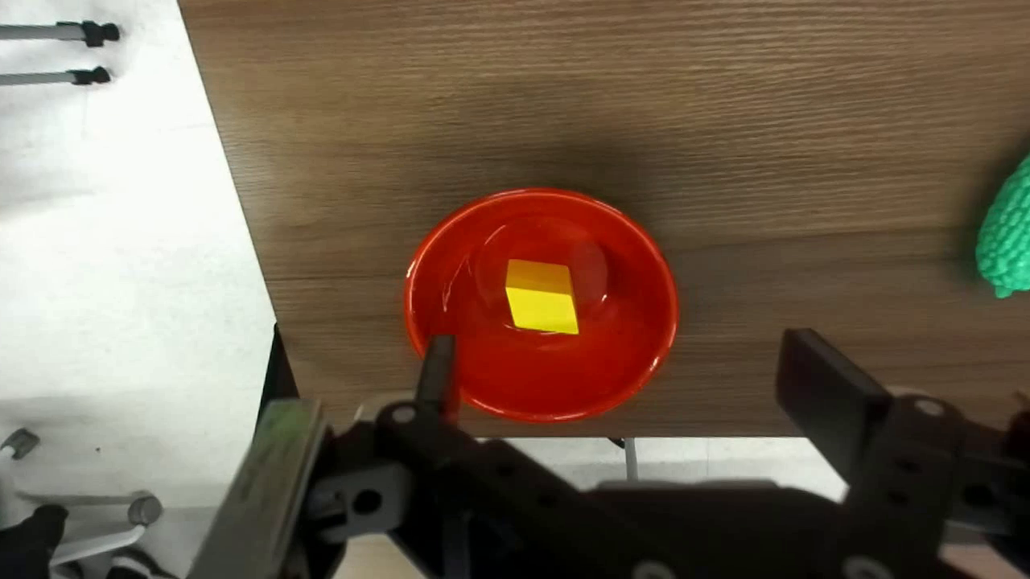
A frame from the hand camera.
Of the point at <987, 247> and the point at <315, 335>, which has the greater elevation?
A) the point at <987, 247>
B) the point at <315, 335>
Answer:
A
